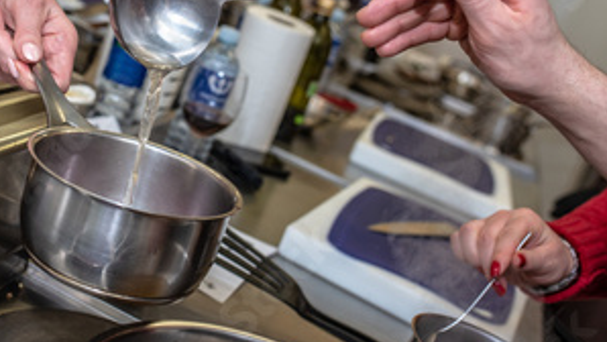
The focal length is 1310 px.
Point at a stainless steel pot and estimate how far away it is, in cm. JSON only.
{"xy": [117, 226], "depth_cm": 86.0}
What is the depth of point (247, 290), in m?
1.160
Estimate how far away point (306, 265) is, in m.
1.270
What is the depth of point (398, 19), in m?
1.137
